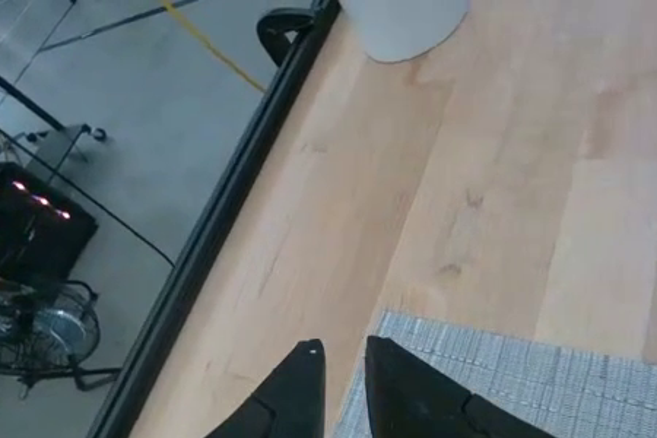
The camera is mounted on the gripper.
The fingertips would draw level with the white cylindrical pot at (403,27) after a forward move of 317 millimetres.
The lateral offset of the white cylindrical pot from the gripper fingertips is 74 millimetres to the right.
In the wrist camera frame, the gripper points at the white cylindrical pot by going up.
